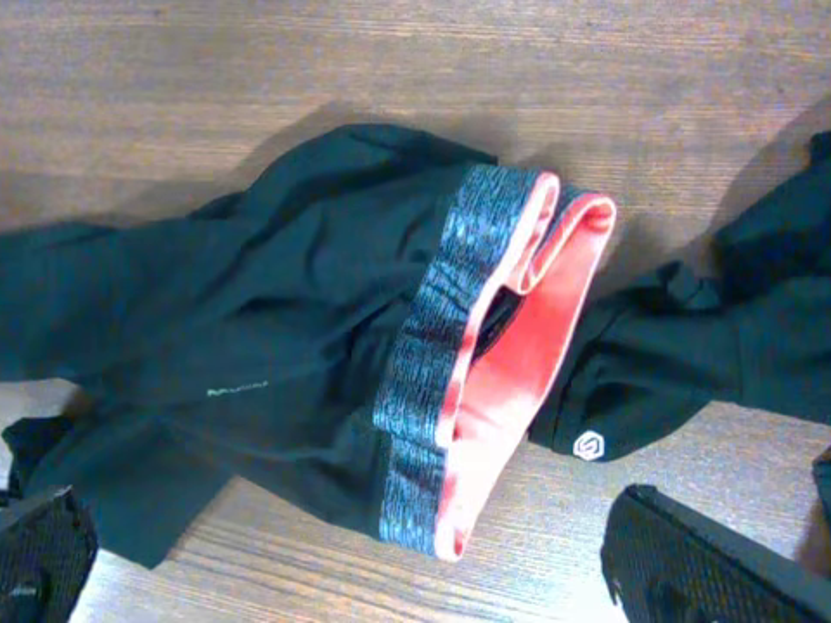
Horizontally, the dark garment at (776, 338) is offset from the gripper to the right.
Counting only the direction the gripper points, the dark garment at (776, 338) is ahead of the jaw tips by 19 cm.
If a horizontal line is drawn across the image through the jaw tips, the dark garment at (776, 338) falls above it.
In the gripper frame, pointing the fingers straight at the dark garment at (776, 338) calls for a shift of 22 cm right and 6 cm down.
